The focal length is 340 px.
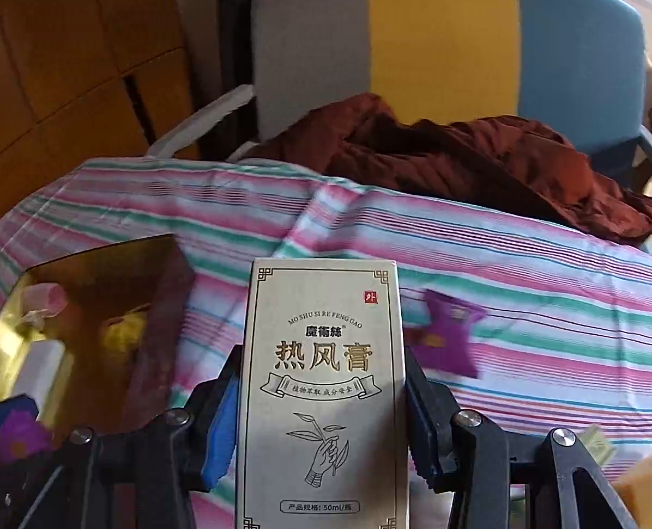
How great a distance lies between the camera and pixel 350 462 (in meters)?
0.084

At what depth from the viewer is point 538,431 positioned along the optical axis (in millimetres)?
184

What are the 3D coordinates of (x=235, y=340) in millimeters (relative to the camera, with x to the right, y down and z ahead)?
(-76, 64, 271)

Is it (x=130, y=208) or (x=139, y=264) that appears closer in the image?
(x=139, y=264)

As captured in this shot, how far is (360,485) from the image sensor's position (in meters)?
0.080

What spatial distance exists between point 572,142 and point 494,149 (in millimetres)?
456

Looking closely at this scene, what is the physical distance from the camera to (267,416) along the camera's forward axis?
0.092 meters

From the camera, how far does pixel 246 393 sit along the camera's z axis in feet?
0.313

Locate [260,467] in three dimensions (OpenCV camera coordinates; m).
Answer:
(-0.018, 0.058, 0.083)

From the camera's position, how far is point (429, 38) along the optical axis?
65.8cm

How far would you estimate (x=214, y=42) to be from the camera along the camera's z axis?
1115 mm

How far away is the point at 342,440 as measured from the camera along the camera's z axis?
88mm

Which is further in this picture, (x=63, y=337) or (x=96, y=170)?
(x=96, y=170)

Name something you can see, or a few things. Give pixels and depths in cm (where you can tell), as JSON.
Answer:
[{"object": "chair", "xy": [442, 42], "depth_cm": 65.1}, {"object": "box", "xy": [17, 314]}, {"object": "dark red jacket", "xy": [459, 157], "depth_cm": 43.2}]

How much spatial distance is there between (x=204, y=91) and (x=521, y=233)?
1.453m

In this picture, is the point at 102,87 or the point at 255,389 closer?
the point at 255,389

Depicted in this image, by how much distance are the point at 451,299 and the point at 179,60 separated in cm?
145.4

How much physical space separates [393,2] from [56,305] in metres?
0.926
